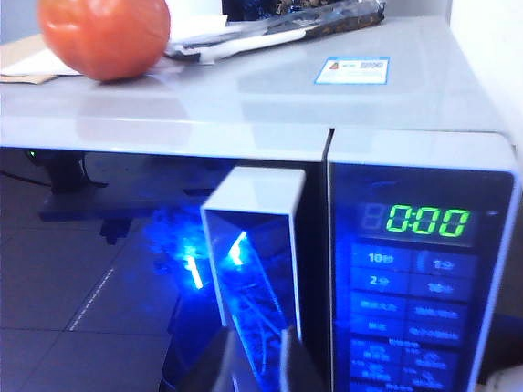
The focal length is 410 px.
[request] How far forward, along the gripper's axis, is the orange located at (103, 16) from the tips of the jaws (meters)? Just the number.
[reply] 0.189
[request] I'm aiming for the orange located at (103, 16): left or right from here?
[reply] left
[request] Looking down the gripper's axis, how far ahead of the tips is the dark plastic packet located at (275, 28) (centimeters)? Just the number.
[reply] 32.4
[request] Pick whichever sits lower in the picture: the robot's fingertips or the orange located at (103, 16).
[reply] The robot's fingertips.
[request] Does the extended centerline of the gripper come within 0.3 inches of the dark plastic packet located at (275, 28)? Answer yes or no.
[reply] No.
